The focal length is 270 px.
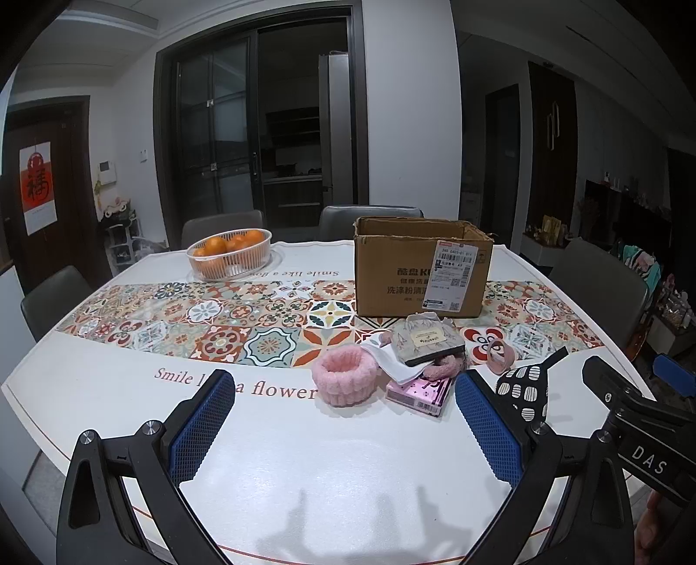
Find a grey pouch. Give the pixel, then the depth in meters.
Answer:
[429, 343], 0.348 meters

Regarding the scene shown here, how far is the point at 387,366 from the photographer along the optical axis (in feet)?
1.033

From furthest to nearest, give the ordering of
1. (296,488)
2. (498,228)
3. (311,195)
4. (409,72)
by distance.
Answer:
(311,195), (498,228), (409,72), (296,488)

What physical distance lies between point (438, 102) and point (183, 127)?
1.809m

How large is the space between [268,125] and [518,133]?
326.7 cm

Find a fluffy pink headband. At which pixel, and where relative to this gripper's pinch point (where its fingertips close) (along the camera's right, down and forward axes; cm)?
(344, 380), offset (0.0, 6.1, 16.1)

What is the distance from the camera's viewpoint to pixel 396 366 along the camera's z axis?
0.327 metres

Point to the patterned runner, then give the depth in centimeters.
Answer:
(218, 317), 49.9 centimeters

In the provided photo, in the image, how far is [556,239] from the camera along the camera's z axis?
1.965m

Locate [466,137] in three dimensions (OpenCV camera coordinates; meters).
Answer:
(1.734, -2.264, 3.055)

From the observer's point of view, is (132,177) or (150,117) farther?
(132,177)

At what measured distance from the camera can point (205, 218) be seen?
93.2cm

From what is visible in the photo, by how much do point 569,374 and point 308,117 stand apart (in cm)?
386.4

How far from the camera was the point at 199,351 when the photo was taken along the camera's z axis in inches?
16.05

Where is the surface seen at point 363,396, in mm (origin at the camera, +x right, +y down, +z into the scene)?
(24, 125, 314)

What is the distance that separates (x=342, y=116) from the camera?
1469 millimetres

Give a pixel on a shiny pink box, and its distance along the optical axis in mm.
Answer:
(420, 390), 297 mm

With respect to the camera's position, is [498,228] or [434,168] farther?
[498,228]

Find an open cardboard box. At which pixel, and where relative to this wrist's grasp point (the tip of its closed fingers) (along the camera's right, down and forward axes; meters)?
(422,267), offset (0.128, -0.080, 0.295)

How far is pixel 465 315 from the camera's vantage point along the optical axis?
465 mm

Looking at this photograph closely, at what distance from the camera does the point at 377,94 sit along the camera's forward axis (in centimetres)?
126.5

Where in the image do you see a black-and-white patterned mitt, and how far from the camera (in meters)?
(524,391), 0.244 meters

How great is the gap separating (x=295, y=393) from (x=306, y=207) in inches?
133.93
